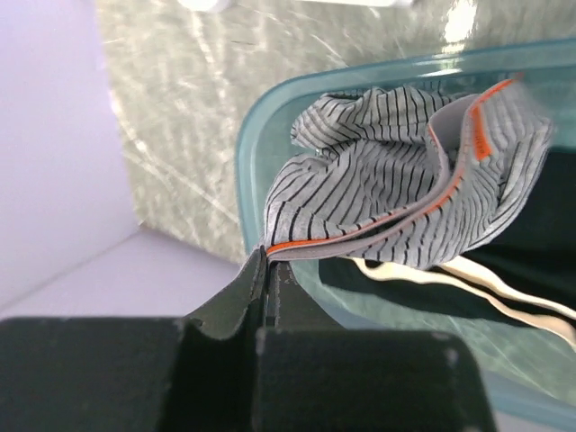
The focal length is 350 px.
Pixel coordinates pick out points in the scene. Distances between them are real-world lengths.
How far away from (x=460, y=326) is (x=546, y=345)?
7.2cm

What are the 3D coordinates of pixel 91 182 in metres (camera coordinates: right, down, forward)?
(-0.269, -0.049, 0.481)

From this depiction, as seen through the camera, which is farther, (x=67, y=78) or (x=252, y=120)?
(x=67, y=78)

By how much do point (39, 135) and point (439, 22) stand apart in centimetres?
43.4

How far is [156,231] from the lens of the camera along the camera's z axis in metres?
0.562

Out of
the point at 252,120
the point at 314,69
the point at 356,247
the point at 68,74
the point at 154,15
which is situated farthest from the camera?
the point at 68,74

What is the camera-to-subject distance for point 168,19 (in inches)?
14.26

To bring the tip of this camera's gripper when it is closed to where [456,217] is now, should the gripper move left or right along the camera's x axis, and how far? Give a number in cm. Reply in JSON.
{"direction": "right", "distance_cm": 8.2}

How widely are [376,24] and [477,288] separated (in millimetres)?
226

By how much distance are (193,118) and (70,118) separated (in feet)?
0.528

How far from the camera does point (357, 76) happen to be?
22.4cm

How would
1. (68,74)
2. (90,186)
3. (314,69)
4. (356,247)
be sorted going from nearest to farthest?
(356,247), (314,69), (68,74), (90,186)

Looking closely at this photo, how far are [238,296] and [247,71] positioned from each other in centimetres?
30.1

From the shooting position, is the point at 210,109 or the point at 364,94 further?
the point at 210,109

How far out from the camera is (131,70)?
42.1cm

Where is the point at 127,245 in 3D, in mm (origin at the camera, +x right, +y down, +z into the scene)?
(-250, 42, 551)

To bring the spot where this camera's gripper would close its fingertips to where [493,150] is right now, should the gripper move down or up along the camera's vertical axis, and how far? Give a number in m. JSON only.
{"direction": "up", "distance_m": 0.052}

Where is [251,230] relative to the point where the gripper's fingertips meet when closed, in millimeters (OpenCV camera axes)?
(-26, -6, 166)

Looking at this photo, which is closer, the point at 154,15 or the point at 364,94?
the point at 364,94

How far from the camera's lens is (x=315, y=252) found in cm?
13.9

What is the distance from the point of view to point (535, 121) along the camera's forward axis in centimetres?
18.5

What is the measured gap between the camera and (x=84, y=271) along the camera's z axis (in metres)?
0.496

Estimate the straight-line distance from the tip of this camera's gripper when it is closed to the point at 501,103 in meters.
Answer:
0.145

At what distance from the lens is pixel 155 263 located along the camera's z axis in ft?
1.693

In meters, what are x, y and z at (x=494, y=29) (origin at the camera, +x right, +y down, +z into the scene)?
(0.142, -0.129, 0.238)

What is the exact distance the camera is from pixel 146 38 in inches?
15.25

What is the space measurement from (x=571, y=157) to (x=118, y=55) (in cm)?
46.4
